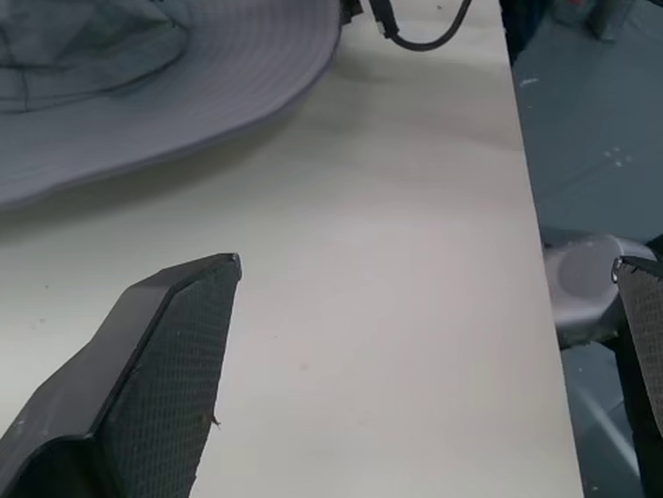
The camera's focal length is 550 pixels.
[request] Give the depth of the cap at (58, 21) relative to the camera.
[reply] 0.277 m
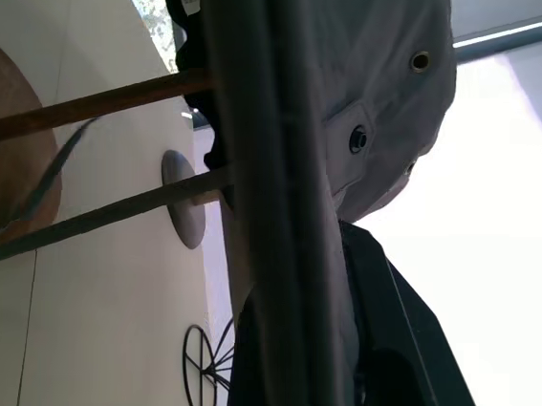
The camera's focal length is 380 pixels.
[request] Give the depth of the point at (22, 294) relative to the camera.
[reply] 0.202 m
